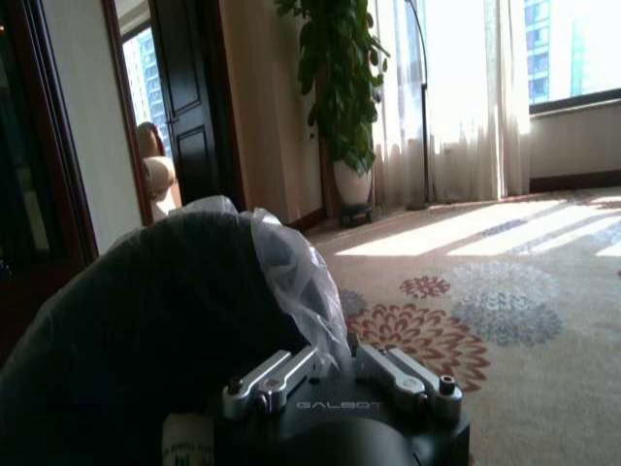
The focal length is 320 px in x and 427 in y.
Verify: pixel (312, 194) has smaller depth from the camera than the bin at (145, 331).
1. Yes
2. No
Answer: 2. No
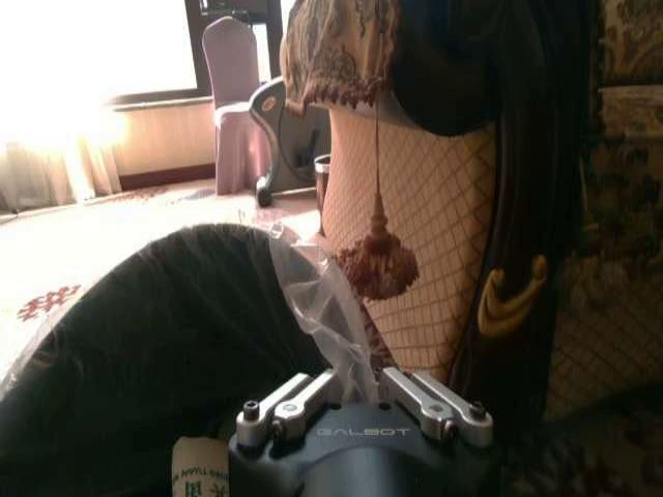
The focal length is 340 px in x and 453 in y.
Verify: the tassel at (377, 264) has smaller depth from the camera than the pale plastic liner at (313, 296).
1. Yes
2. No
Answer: 2. No
